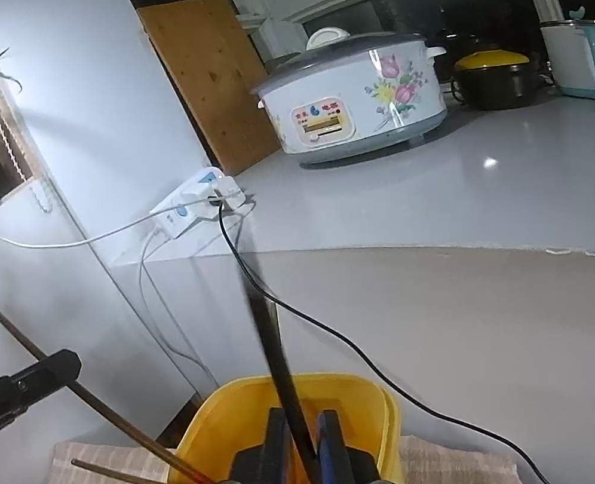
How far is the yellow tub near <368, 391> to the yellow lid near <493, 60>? 58.0 cm
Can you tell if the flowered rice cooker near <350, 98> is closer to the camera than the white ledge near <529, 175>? nope
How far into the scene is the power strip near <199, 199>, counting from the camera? 47.6 cm
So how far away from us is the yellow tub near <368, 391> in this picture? 20.5 cm
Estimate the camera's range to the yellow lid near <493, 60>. 50.3 cm
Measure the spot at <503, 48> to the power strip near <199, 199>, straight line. 80.4 cm
